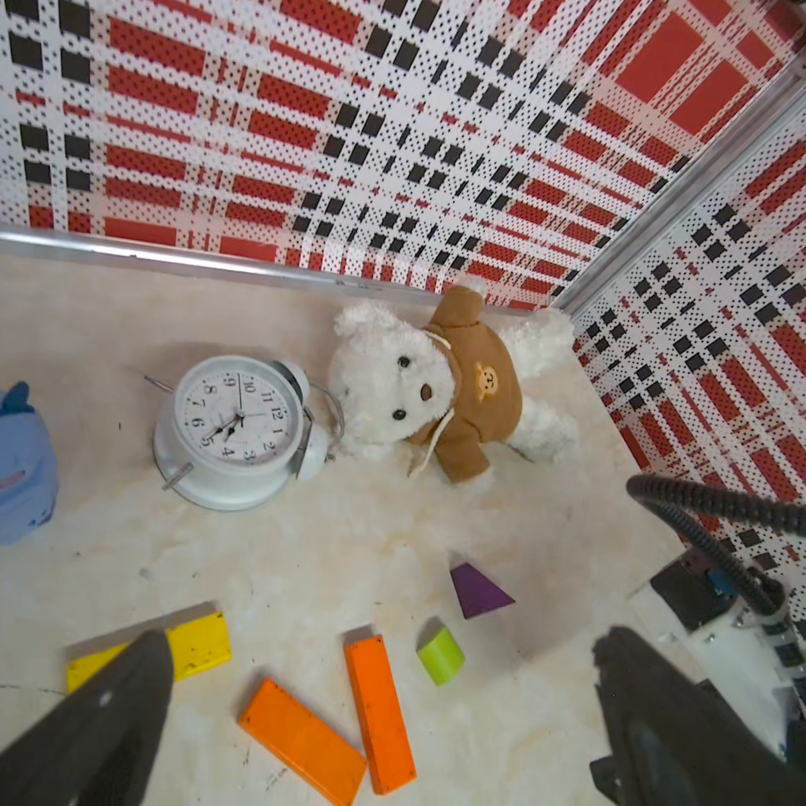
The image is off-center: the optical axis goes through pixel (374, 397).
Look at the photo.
Question: Where is the clock located with respect to the camera? Answer as x, y, z in inches, with axes x right, y down, z forward.
Answer: (-4.5, 1.0, 13.8)

Question: Estimate the camera-relative 3D coordinates of the orange bar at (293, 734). Units: inches. Axes: x right, y down, z forward.
Answer: (-2.3, 8.1, 11.7)

